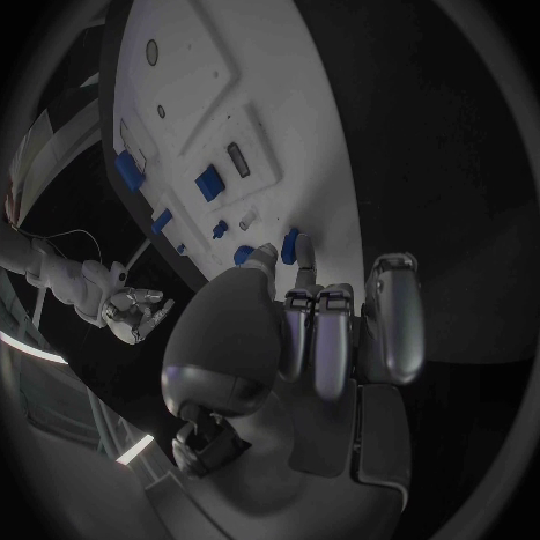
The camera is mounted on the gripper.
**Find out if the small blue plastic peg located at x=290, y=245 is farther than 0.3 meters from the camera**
nope

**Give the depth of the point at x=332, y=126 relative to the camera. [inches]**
3.0 inches

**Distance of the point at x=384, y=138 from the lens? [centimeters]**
6.6 centimeters

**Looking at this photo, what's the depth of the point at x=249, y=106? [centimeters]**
8.5 centimeters

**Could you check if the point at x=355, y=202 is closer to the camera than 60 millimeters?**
nope

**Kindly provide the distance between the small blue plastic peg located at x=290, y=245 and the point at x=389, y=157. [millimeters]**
95 millimeters

